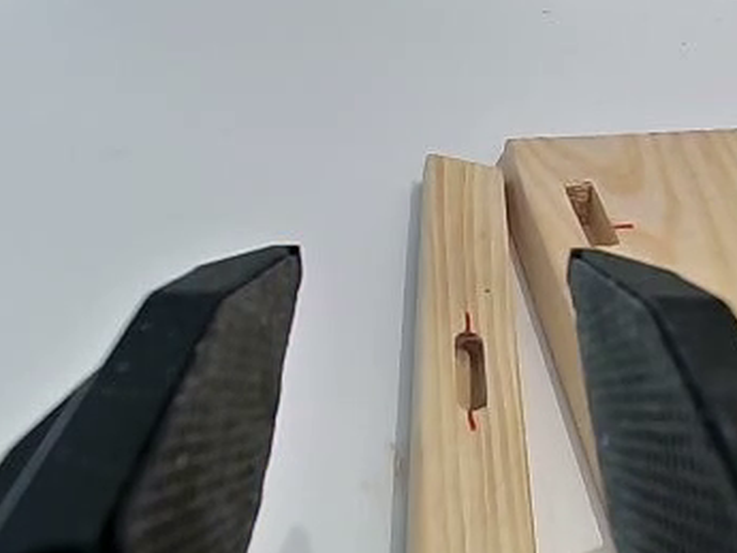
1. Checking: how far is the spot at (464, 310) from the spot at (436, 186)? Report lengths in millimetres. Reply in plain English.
The distance of the spot at (464, 310) from the spot at (436, 186) is about 64 millimetres.
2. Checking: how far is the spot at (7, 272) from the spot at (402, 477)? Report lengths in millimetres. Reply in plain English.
The distance of the spot at (7, 272) from the spot at (402, 477) is about 173 millimetres.
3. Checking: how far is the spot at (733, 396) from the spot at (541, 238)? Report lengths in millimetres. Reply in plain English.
The distance of the spot at (733, 396) from the spot at (541, 238) is about 199 millimetres.
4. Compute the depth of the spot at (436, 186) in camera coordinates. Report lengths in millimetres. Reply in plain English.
The camera is separated from the spot at (436, 186) by 270 millimetres.
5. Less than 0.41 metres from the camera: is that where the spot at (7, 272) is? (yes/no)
yes
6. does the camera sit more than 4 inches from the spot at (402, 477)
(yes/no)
yes
